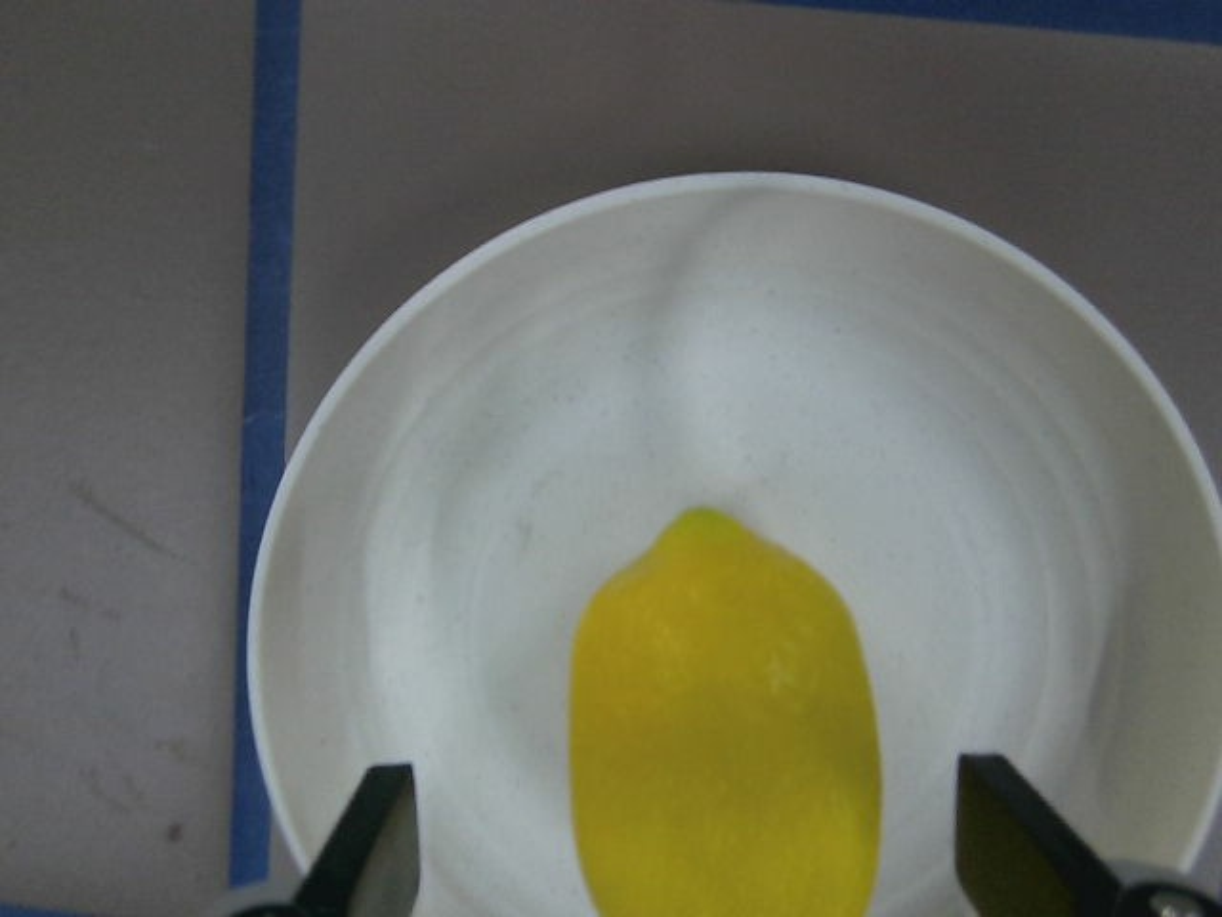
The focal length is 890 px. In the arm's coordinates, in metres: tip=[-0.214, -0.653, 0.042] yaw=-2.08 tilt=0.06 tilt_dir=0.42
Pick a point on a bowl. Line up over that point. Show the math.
Bowl: at (816, 358)
Going straight down, the gripper lands at: (680, 778)
Gap right in the picture ~ 0.031 m
Gap up in the picture ~ 0.077 m
Picture right, in the arm's axes = (cos(yaw), sin(yaw)) = (cos(-2.08), sin(-2.08)) = (-0.487, -0.873)
Picture up, in the arm's axes = (-sin(yaw), cos(yaw)) = (0.873, -0.487)
Move = gap right * picture right + gap up * picture up = 0.031 * (-0.487, -0.873) + 0.077 * (0.873, -0.487) = (0.052, -0.065) m
Target = tip + move = (-0.214, -0.653) + (0.052, -0.065) = (-0.162, -0.718) m
Distance to move = sqrt(0.052**2 + (-0.065)**2) = 0.083 m
Lined up to begin with (within 0.02 m)? 0.083 >= 0.02, so no
